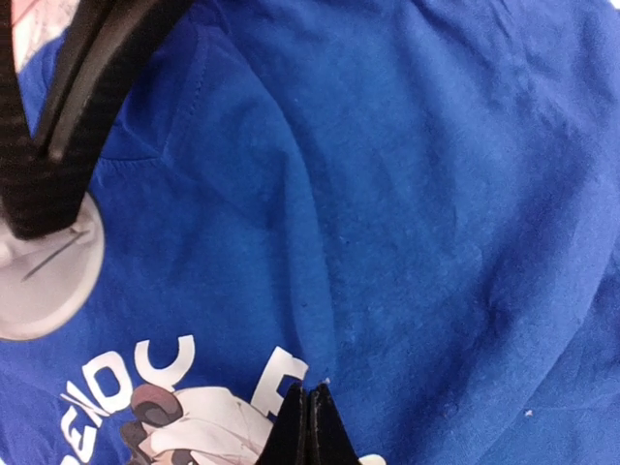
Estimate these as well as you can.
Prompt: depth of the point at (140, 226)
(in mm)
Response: Close to 123 millimetres.

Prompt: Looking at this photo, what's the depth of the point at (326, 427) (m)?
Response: Looks like 0.067 metres.

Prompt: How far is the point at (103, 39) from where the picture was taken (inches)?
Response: About 2.0 inches.

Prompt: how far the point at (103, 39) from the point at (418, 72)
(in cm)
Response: About 9.7 centimetres apart.

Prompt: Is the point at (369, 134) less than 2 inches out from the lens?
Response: No.

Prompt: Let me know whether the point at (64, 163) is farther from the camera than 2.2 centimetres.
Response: Yes.

